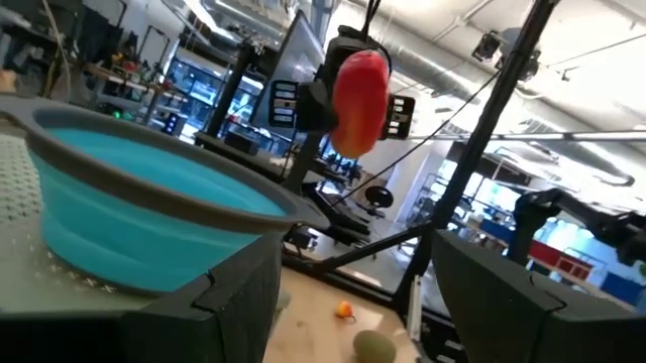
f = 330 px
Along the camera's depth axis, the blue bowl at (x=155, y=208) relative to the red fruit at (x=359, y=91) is closer.
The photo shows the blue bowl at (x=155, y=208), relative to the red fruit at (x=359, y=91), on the left.
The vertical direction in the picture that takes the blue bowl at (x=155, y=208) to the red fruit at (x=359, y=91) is up.
